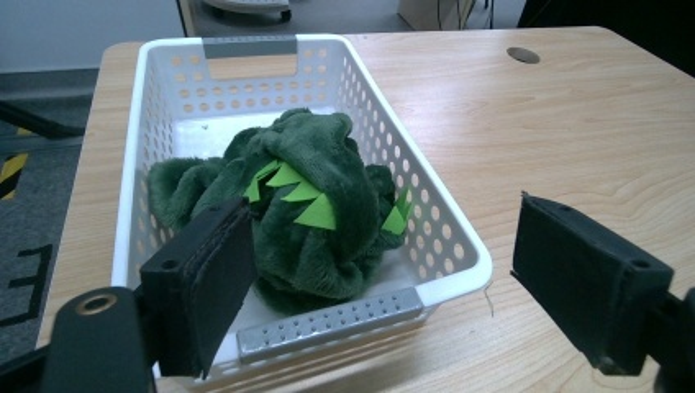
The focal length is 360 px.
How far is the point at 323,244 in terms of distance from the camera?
0.163 metres

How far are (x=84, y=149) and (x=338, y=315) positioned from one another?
0.279m

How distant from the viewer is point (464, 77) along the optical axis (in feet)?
1.480

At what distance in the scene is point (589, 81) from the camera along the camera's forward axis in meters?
0.486

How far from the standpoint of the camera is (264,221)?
176mm

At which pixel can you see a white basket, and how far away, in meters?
(377, 123), 0.272 meters

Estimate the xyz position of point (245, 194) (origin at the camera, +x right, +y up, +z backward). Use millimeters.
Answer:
(-58, 2, -202)

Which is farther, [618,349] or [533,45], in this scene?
[533,45]

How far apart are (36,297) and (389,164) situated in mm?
933

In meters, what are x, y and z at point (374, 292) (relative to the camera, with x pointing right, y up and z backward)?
(0.018, -0.064, -0.240)

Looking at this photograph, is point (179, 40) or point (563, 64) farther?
point (563, 64)

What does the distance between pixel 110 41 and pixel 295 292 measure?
4.592 ft

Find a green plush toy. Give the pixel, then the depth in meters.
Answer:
(312, 213), 0.162 meters

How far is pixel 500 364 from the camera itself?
0.720ft

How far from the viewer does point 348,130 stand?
0.200 m

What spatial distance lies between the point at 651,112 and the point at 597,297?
1.716ft

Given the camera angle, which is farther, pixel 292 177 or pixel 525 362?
pixel 525 362

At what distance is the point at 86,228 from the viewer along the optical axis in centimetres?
24.9

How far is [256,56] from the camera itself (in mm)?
312
